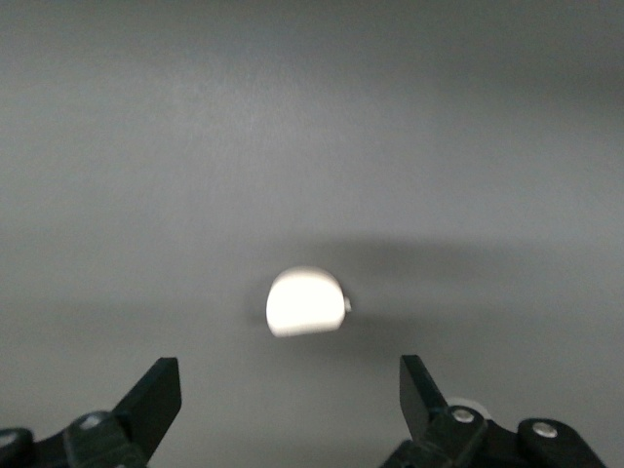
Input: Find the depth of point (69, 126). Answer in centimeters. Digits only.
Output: 31.0
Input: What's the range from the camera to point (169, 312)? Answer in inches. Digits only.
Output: 13.1
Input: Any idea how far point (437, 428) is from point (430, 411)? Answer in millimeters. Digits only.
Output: 13
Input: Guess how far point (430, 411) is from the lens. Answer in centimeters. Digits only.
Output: 11.4
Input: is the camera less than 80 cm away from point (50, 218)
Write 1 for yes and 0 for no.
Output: 1
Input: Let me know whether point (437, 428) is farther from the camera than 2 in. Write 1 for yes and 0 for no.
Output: 1
